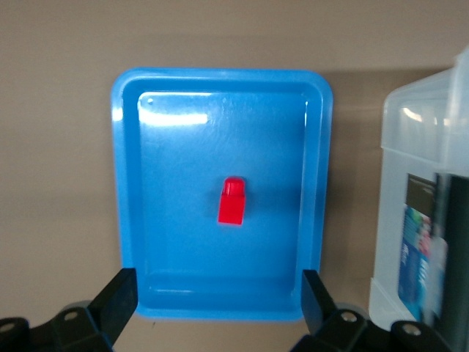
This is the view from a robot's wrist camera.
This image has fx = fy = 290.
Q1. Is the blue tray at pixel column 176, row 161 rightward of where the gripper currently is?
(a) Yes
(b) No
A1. b

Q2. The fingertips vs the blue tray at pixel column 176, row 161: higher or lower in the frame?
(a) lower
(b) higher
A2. a

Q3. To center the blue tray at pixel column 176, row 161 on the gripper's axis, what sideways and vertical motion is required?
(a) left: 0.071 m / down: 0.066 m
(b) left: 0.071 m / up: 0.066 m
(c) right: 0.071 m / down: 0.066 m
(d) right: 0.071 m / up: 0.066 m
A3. b

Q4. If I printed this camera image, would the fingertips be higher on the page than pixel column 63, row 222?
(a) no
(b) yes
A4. a

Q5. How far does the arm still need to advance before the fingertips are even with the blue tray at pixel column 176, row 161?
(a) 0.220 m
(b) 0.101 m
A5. a

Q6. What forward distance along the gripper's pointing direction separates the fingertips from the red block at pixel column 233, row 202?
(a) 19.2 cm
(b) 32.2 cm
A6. a

